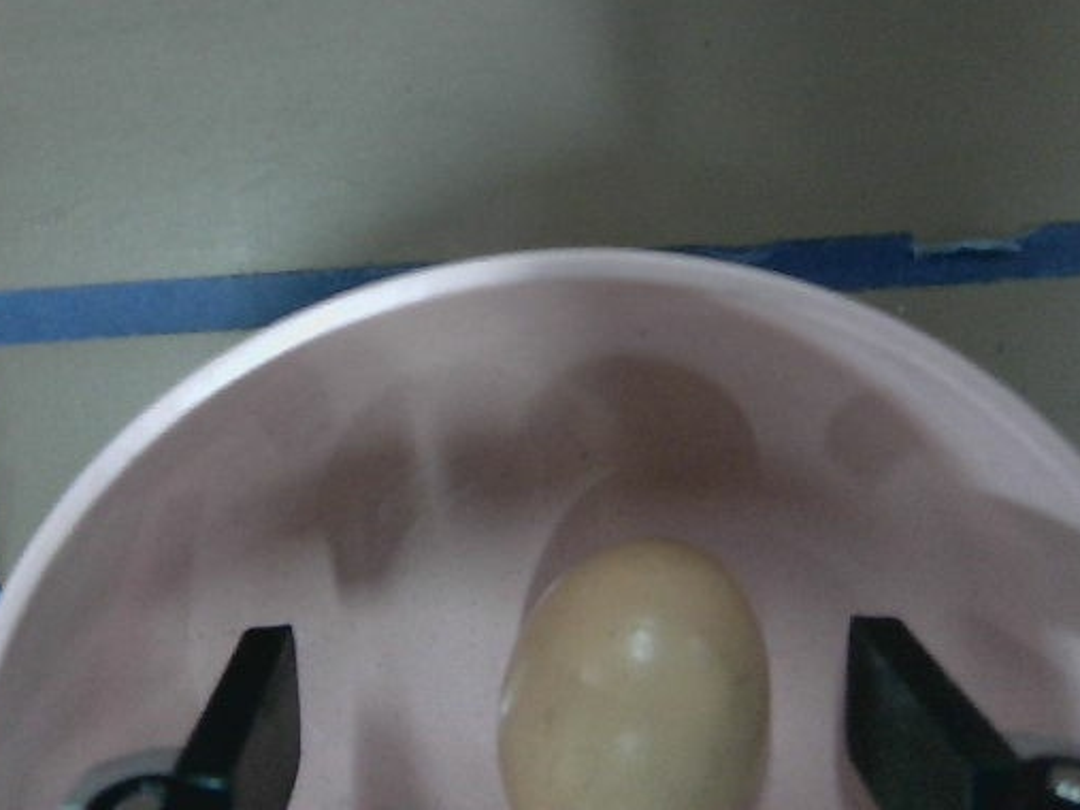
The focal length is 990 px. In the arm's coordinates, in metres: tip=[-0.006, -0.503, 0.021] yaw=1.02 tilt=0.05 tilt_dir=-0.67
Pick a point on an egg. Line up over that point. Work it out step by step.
Egg: at (637, 670)
Where the gripper would land: (565, 655)
Gap right in the image ≈ 0.010 m
Gap up in the image ≈ 0.004 m
Image right, in the arm's axes = (cos(yaw), sin(yaw)) = (cos(1.02), sin(1.02)) = (0.523, 0.852)
Image up, in the arm's axes = (-sin(yaw), cos(yaw)) = (-0.852, 0.523)
Move = gap right × image right + gap up × image up = 0.010 × (0.523, 0.852) + 0.004 × (-0.852, 0.523) = (0.002, 0.011) m
New position = tip + move = (-0.006, -0.503) + (0.002, 0.011) = (-0.004, -0.492) m
Length of the move = √(0.002² + 0.011²) = 0.011 m
Lined up already (within 0.02 m)? 0.011 < 0.02, so yes
